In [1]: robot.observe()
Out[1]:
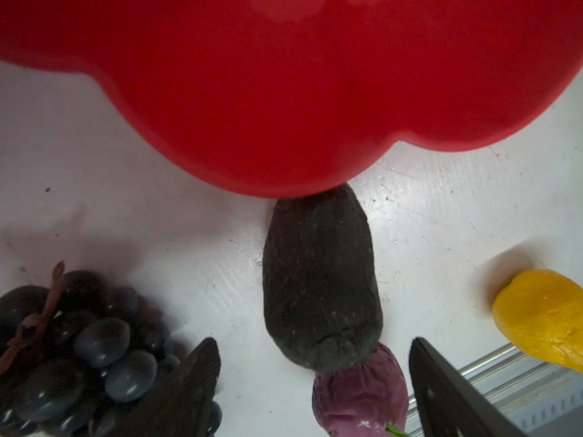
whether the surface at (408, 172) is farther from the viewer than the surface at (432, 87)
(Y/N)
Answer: Y
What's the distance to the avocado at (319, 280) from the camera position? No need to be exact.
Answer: About 0.09 m
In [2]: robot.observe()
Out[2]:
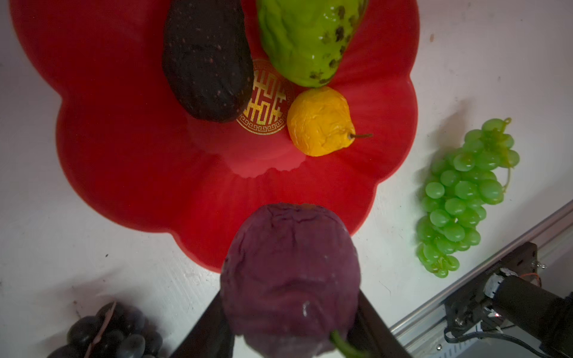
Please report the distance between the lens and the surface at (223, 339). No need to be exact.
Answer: About 0.06 m
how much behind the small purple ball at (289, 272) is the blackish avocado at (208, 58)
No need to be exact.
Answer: About 0.05 m
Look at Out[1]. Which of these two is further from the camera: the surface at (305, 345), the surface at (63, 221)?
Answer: The surface at (63, 221)
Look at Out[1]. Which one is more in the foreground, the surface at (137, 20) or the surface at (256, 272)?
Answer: The surface at (137, 20)
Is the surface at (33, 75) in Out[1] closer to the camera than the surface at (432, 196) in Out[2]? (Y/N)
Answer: Y
